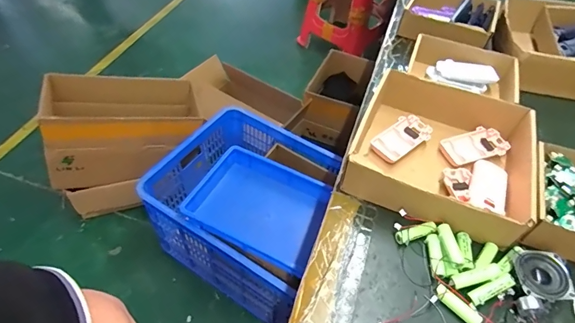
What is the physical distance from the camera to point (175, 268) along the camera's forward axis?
1.092m

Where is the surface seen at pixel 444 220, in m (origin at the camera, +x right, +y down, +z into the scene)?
(0.184, 0.069, 0.436)

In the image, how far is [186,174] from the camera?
107.7cm

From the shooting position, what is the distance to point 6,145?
1.284 meters

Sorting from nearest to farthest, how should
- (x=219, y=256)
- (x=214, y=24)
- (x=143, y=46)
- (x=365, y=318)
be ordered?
(x=365, y=318) < (x=219, y=256) < (x=143, y=46) < (x=214, y=24)

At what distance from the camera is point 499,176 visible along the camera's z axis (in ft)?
1.604

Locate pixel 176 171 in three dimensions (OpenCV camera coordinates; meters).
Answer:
(-0.309, 0.029, 1.036)

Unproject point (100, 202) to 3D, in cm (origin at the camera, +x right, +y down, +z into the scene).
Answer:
(-56.0, 12.4, 111.7)

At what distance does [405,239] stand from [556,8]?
573 millimetres

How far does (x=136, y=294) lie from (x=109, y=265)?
13.4 centimetres

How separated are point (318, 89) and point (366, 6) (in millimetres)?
447

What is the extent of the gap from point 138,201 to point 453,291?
1.001m

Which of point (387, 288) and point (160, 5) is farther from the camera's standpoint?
point (160, 5)

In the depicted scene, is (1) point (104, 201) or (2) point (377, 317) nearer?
(2) point (377, 317)

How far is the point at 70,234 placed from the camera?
111.9 centimetres

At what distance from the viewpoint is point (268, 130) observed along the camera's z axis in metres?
1.134

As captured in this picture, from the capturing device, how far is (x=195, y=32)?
1.864 m

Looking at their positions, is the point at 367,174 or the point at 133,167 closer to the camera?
the point at 367,174

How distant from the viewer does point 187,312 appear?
3.329 ft

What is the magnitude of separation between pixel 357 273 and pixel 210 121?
761mm

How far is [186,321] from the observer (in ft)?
3.268

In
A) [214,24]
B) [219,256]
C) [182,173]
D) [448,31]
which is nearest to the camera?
[448,31]

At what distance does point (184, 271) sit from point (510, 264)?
88.9cm
